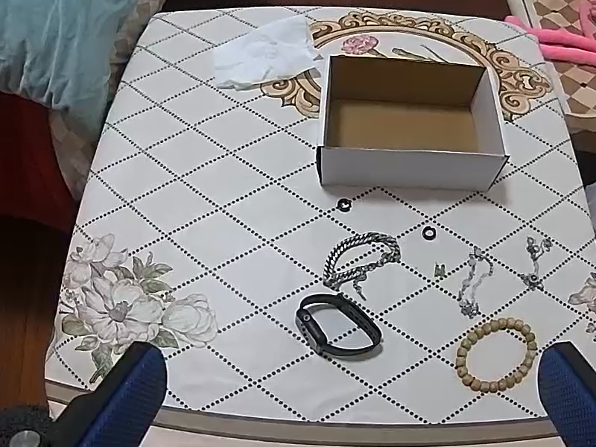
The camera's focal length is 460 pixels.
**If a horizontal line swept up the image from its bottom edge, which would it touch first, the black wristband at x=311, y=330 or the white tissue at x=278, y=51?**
the black wristband

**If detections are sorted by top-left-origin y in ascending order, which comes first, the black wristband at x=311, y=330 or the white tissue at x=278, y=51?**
the white tissue

